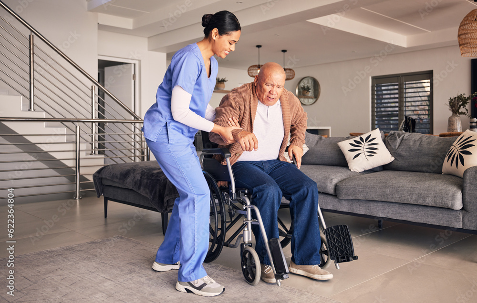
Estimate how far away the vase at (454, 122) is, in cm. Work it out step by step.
Opposite edges: (454, 113), (454, 132)
Real size ≈ 21.5 cm
Size in pixels = 132 - 113 = 19 px
Focal length ≈ 400 px
Distance from the camera = focal length × real size / size in pixels = 400 × 21.5 / 19 = 452.6 cm
